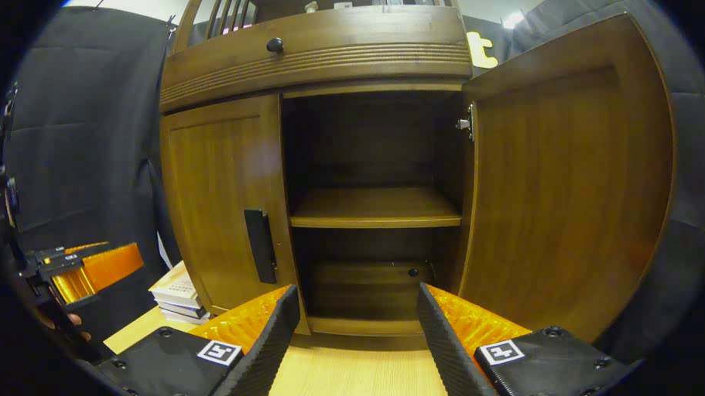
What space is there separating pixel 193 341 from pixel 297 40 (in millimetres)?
356

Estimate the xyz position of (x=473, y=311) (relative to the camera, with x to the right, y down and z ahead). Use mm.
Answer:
(59, 65, 101)

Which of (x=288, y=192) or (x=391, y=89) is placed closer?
(x=391, y=89)

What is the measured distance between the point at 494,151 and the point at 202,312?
684 mm

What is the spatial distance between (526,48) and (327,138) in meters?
0.984

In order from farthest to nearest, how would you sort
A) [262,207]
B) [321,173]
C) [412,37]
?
[321,173]
[262,207]
[412,37]

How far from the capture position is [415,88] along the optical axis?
26.6cm

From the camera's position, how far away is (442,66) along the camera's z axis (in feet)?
0.804

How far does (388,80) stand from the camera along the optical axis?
0.868 ft

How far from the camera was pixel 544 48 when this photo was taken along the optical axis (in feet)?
0.310

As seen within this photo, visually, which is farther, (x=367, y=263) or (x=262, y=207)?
(x=367, y=263)

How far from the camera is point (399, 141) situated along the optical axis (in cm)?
53.6

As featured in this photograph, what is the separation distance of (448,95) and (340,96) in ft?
0.504

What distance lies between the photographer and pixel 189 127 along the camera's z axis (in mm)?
314

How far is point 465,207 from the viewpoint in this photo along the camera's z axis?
0.996ft

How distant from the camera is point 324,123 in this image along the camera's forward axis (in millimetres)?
545

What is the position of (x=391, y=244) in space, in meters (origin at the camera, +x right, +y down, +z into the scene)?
(0.096, 0.134, 0.608)

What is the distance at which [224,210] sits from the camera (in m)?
0.344

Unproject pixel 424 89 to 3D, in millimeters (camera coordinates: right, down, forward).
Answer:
(87, -149, 265)

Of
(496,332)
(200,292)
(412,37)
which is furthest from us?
(200,292)

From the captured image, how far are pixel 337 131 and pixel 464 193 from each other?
13.57 inches

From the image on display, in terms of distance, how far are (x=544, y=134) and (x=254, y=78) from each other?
1.080ft
